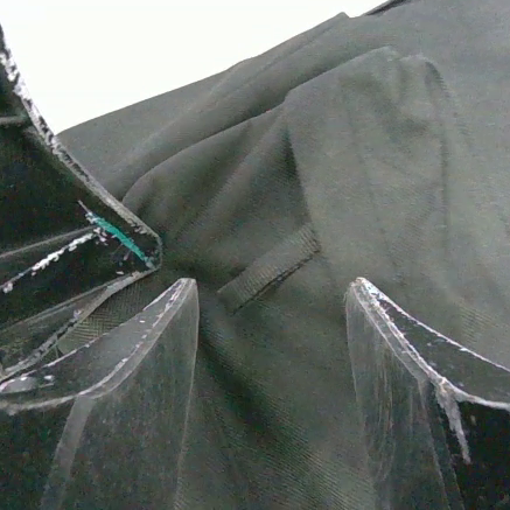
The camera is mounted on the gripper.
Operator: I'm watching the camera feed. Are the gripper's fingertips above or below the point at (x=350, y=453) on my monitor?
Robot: Above.
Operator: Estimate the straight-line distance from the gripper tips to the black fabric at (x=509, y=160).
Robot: 9.7 centimetres.
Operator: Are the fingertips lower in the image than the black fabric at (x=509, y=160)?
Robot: Yes.
